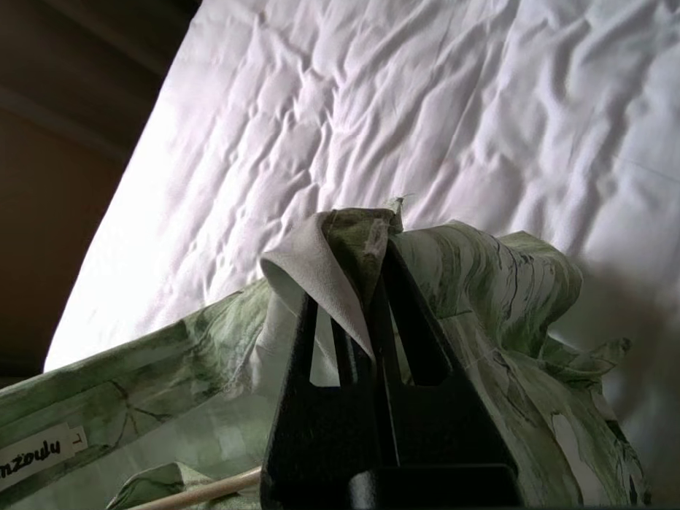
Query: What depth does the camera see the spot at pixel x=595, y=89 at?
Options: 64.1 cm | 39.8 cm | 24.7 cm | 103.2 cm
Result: 39.8 cm
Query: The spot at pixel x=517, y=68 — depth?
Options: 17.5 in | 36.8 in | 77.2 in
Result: 17.5 in
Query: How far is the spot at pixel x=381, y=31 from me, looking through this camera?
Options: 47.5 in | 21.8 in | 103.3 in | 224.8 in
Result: 21.8 in
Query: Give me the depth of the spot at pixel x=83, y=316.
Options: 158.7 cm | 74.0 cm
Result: 74.0 cm
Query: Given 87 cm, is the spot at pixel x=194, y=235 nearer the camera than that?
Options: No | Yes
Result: Yes
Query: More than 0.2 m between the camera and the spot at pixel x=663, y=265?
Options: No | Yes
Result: Yes
